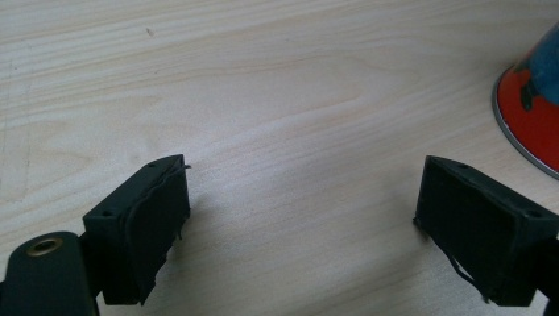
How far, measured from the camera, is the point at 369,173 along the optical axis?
0.110 meters

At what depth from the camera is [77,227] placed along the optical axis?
3.92 inches

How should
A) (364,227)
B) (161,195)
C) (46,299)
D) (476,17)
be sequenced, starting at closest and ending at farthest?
(46,299) < (161,195) < (364,227) < (476,17)

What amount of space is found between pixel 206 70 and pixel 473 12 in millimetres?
148

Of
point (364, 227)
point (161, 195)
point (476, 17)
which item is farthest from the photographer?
point (476, 17)

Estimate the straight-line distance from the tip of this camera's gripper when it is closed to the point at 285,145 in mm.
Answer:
15

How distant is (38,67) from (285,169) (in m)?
0.128

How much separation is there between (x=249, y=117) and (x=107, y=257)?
77 millimetres

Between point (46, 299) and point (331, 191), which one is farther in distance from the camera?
point (331, 191)

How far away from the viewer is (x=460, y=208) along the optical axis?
71 millimetres

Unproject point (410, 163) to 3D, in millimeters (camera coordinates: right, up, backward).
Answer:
(52, -2, -112)

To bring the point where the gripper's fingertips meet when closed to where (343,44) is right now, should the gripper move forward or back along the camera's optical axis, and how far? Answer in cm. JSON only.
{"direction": "forward", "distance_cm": 3.1}

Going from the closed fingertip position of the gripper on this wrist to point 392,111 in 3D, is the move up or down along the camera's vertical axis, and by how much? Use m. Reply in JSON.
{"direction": "up", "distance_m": 0.028}

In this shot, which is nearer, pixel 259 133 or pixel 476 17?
pixel 259 133

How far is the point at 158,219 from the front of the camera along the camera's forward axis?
7.3 centimetres

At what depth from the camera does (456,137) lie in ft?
0.388

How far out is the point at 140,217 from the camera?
2.56 inches

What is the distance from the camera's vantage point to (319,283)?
9.2 cm

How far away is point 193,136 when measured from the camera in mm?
118

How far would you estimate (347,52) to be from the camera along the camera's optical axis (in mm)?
141

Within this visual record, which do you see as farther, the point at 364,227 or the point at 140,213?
the point at 364,227

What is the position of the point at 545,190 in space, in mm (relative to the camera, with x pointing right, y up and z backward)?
(100, -12, -107)

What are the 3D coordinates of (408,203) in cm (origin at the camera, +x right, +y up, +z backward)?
(4.7, -1.7, -10.5)

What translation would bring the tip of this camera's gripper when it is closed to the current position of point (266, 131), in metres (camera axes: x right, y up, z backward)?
(-0.015, 0.019, -0.006)

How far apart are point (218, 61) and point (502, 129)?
13.0cm

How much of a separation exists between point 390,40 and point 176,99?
110 millimetres

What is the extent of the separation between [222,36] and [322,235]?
0.110 metres
